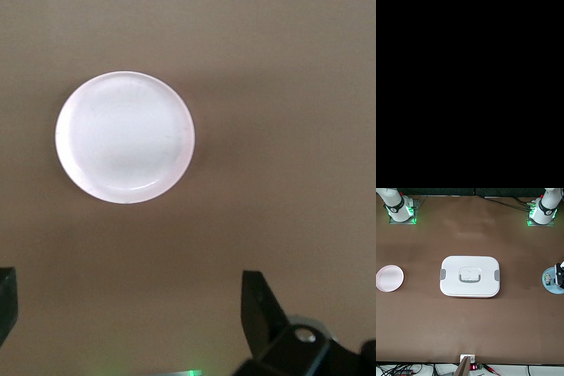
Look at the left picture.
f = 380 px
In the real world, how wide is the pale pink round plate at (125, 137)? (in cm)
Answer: 18.7
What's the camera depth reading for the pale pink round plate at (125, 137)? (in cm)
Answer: 52.9
